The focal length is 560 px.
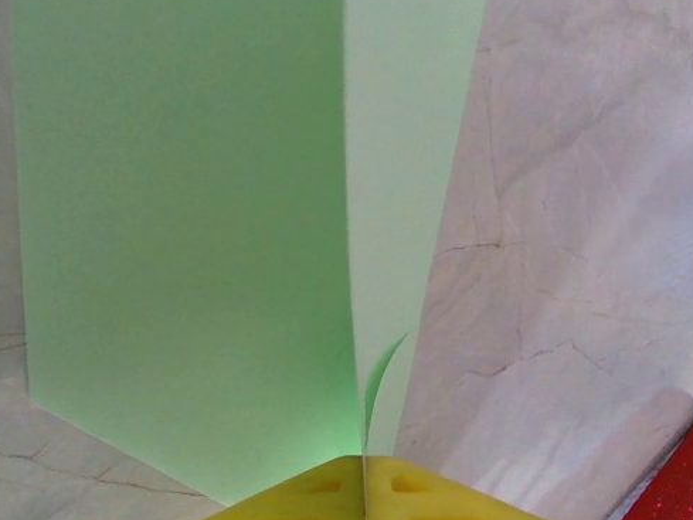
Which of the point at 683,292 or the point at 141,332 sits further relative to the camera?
the point at 683,292

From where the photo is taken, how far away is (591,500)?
326mm

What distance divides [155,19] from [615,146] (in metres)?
0.165

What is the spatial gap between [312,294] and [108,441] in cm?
5.0

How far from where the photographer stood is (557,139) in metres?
0.170

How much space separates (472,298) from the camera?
17.1cm

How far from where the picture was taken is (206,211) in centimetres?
10.1

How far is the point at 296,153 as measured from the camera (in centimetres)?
10.8

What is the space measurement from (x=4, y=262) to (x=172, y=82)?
0.038 metres

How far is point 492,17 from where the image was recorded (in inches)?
5.29

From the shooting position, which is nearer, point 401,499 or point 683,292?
point 401,499

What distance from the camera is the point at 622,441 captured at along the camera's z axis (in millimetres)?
323

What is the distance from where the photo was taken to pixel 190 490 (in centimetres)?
12.7

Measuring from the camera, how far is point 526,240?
0.178 meters

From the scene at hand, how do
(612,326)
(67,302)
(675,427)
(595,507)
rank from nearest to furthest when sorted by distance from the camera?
(67,302)
(612,326)
(595,507)
(675,427)

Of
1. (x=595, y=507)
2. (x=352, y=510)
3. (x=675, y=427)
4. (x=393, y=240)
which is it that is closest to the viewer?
(x=352, y=510)

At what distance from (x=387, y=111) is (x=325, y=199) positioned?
0.025 meters

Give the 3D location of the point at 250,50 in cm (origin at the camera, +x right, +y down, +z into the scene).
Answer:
(-1.6, -3.5, 9.5)

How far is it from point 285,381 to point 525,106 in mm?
99

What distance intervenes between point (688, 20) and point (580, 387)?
155mm

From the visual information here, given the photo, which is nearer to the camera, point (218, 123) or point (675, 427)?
point (218, 123)

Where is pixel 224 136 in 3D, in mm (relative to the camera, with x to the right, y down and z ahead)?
(-21, -21, 98)

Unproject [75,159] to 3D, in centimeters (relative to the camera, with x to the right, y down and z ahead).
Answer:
(-4.2, -1.5, 8.7)
